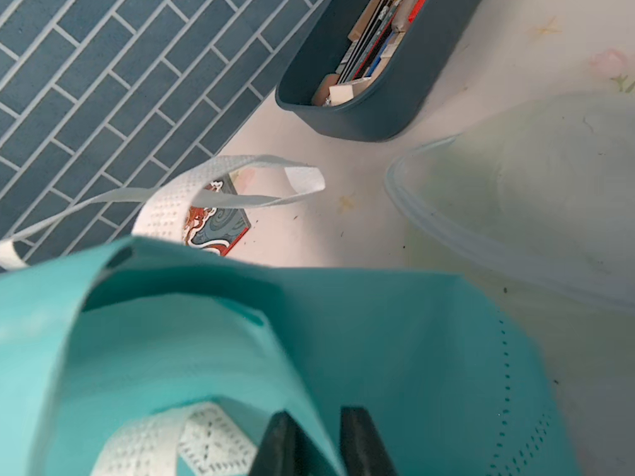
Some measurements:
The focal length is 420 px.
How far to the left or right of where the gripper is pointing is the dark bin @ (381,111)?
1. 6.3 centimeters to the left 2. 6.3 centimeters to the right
2. 6.3 centimeters to the right

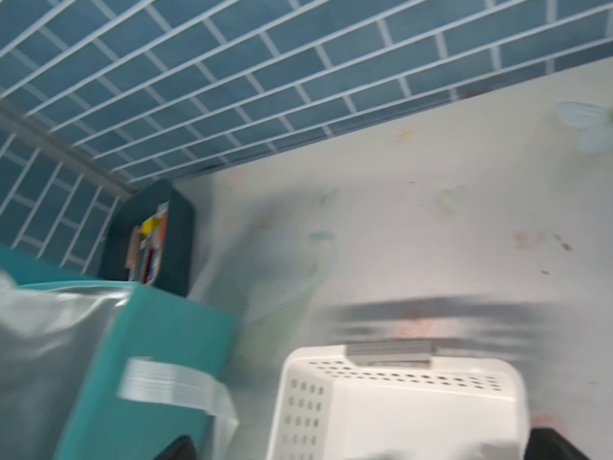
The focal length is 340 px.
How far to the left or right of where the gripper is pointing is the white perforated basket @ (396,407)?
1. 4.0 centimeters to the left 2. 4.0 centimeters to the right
2. 4.0 centimeters to the right

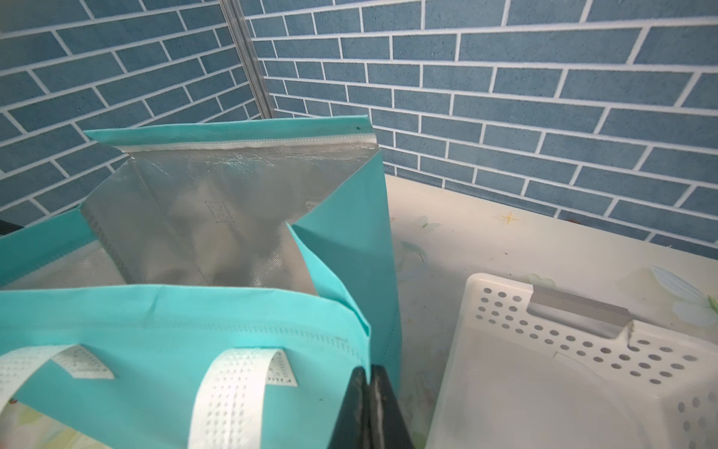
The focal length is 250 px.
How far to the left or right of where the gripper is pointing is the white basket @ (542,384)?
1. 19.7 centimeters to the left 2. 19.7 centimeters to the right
2. 19.7 centimeters to the right

